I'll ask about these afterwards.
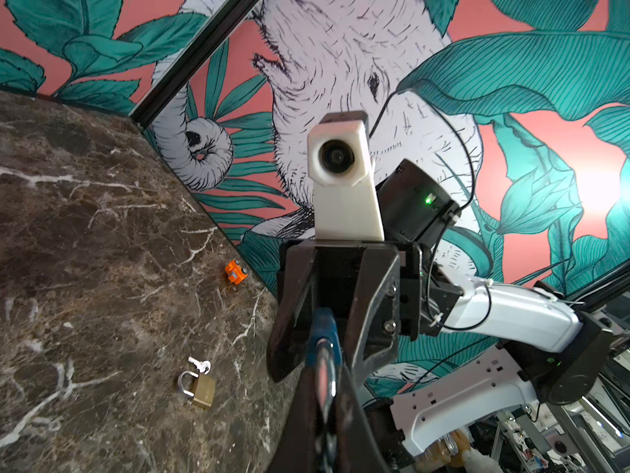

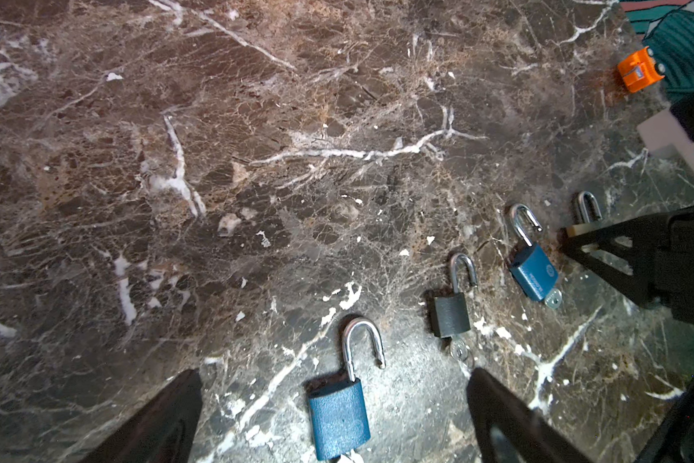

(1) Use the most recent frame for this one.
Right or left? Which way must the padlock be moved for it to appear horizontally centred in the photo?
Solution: Left.
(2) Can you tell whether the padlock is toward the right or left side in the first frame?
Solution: Left.
